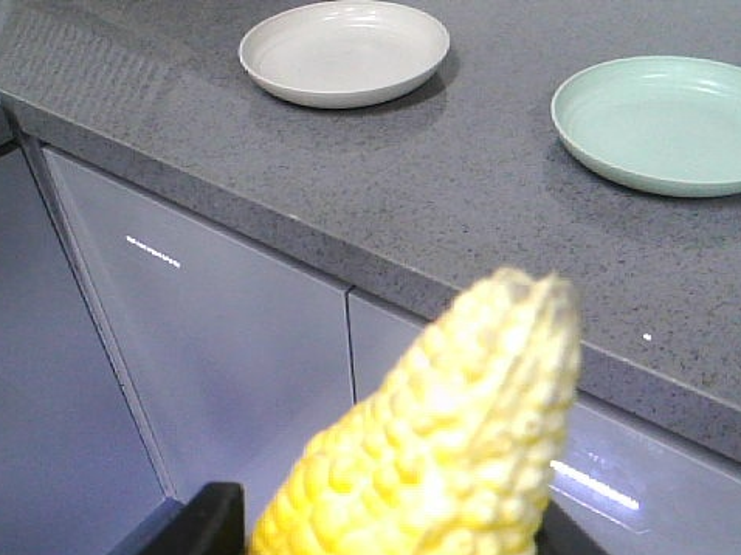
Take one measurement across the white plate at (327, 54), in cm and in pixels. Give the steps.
True size ≈ 20.2 cm
Edges: (239, 54), (445, 54)
Apparent size = 445 - 239 = 206 px
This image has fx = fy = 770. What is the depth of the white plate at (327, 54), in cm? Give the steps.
Distance = focal length * true size / apparent size = 770 * 20.2 / 206 = 75.5 cm
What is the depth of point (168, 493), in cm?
140.7
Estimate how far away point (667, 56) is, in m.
0.701
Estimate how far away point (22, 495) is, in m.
1.091
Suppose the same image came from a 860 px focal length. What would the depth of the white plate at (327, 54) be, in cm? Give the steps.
Distance = focal length * true size / apparent size = 860 * 20.2 / 206 = 84.3 cm
